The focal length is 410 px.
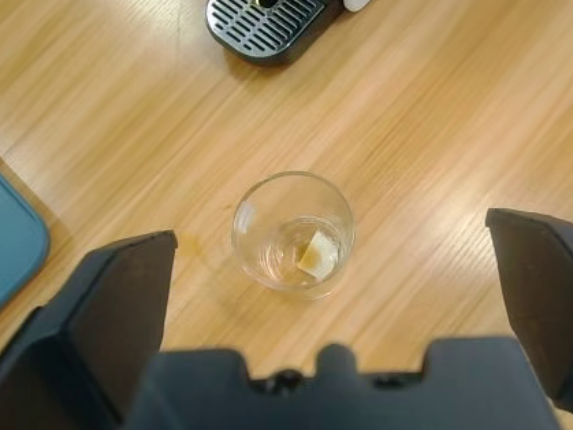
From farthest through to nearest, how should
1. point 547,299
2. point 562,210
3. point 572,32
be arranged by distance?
1. point 572,32
2. point 562,210
3. point 547,299

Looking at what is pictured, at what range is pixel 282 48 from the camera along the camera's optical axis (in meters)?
0.342

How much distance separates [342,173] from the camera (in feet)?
1.084

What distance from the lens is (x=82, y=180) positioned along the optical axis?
1.196 ft

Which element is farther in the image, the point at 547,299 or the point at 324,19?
the point at 324,19

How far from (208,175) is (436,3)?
247 mm

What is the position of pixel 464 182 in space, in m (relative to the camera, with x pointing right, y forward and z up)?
(0.140, 0.312, 0.026)

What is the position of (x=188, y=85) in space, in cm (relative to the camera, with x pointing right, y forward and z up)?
(-8.3, 37.6, 11.0)

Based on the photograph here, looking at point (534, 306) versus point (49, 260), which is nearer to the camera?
point (534, 306)

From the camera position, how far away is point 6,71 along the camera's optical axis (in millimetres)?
410

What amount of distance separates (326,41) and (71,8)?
24.0cm

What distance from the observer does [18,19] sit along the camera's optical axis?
16.78 inches

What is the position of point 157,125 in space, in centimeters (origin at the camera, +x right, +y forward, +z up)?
(-10.8, 36.9, 7.4)

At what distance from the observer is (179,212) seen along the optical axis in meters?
0.342

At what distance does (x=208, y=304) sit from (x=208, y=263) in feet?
0.106

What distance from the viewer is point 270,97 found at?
361mm

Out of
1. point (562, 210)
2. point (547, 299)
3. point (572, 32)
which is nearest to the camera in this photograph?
point (547, 299)

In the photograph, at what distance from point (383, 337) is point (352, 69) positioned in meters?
0.225

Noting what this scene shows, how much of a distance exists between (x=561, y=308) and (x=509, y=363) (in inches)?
1.66

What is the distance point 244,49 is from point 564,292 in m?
0.319

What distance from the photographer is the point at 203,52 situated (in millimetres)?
384

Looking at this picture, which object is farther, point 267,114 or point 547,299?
point 267,114

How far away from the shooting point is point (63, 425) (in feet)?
0.255
